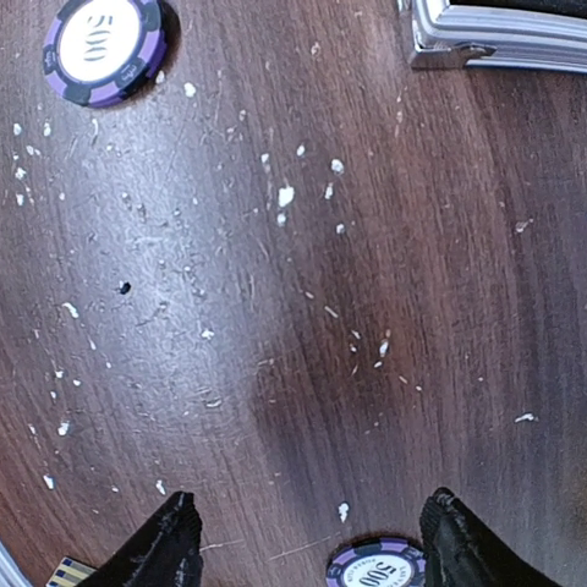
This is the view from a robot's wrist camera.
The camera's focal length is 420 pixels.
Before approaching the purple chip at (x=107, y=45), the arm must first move 5.7 cm to the left and 11.2 cm up.
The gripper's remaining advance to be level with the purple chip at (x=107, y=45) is 4.9 cm.
